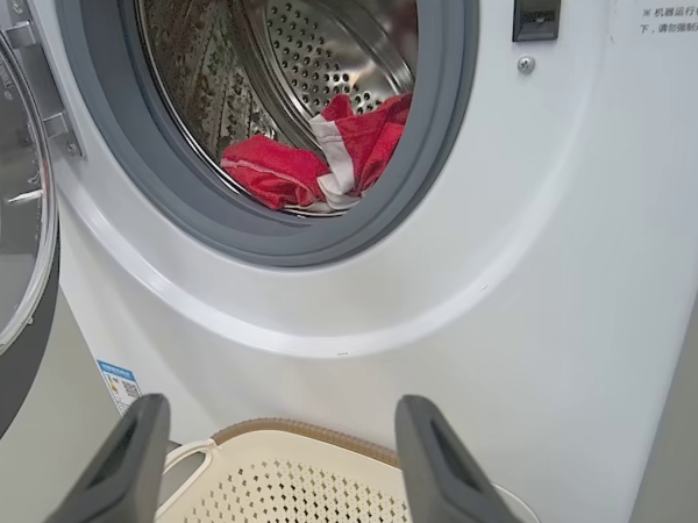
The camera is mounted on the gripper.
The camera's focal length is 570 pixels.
more remote of the spot at pixel (531, 345) and the spot at pixel (535, 43): The spot at pixel (531, 345)
the small blue label at (118, 384) depth from viewpoint: 665 mm
depth reading for the spot at pixel (475, 300): 386 mm
